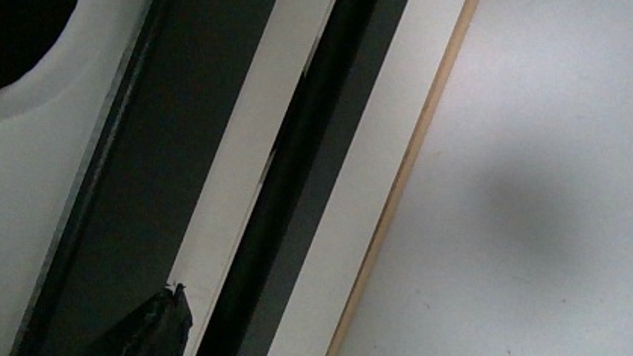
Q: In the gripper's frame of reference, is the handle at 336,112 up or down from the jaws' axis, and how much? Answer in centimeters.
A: up by 2.3 cm
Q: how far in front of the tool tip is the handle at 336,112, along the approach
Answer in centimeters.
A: 2.2 cm
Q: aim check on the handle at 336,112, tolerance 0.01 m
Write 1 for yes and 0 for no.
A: 0
